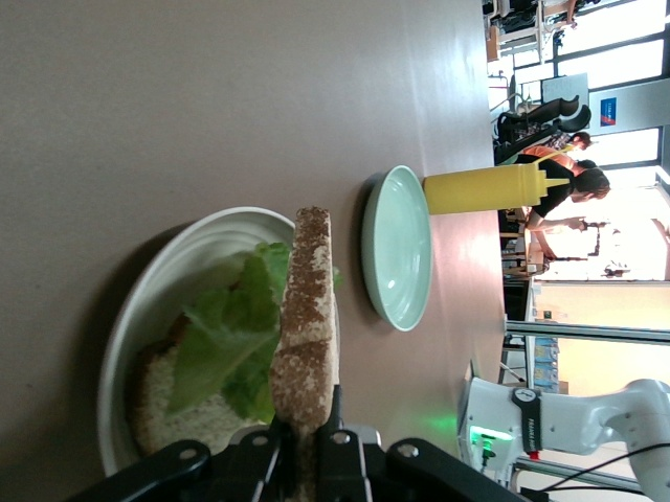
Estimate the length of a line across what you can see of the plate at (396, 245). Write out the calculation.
Actual span ≈ 19.6 cm
Edges: (396, 167), (396, 327)
Span in pixels = 327 − 167 = 160 px
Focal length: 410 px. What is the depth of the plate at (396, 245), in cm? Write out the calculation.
Depth = focal length × actual span ÷ span in pixels = 410 × 19.6 ÷ 160 = 50.2 cm
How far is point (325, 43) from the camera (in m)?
0.396
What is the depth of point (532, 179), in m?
0.556
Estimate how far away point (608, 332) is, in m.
1.349
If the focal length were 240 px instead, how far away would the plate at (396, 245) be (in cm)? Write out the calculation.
Depth = focal length × actual span ÷ span in pixels = 240 × 19.6 ÷ 160 = 29.4 cm
